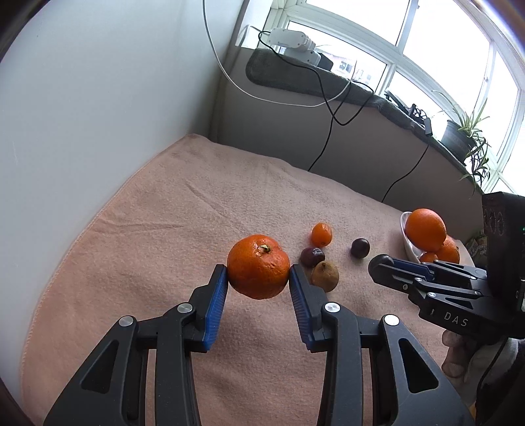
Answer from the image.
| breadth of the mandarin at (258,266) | 1.5in |
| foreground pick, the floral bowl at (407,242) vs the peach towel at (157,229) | the peach towel |
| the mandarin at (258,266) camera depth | 4.3in |
